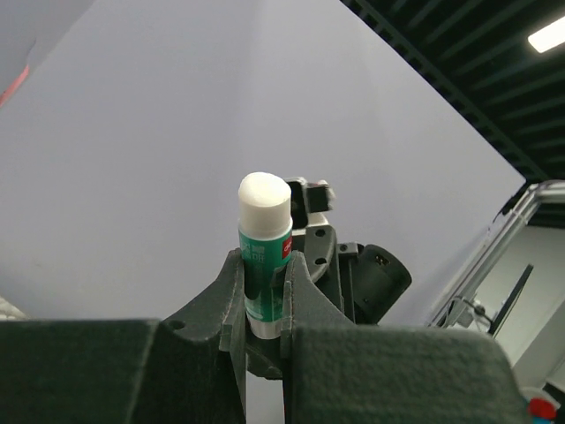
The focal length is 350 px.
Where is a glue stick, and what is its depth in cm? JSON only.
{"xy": [266, 221], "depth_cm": 11.5}
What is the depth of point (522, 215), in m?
0.819
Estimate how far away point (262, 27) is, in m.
0.745
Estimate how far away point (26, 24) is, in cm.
70.0
